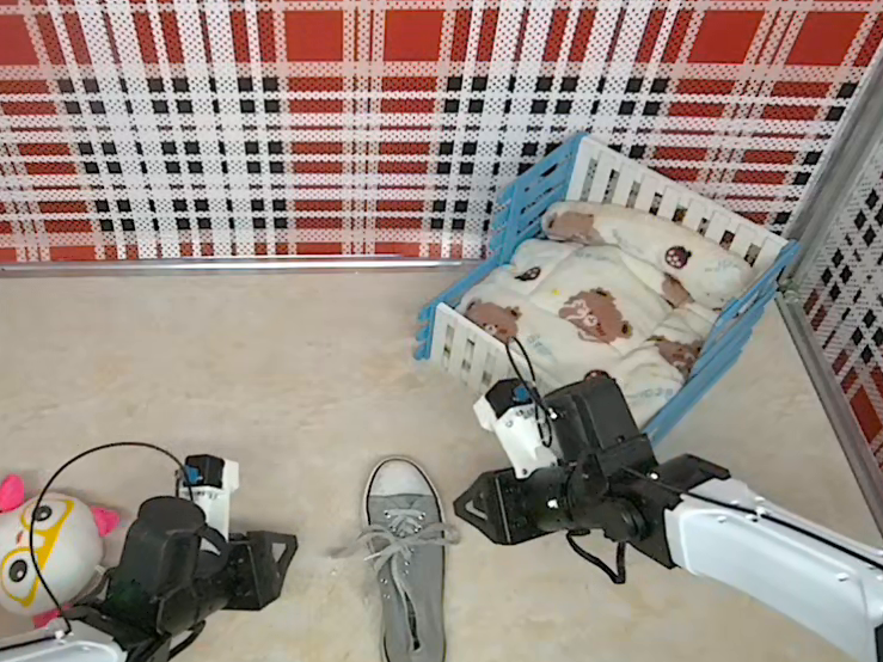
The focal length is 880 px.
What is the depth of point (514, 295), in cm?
108.5
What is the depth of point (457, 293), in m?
1.089
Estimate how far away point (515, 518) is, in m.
0.789
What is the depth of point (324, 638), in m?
0.901
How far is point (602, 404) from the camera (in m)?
0.707
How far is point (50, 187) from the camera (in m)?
1.208
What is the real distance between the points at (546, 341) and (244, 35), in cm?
50.1
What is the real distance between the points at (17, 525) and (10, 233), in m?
0.528
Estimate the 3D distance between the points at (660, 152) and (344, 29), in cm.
45.6
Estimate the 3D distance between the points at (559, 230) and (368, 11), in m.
0.372
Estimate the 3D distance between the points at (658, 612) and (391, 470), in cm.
31.8
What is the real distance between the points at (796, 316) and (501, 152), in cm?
48.9
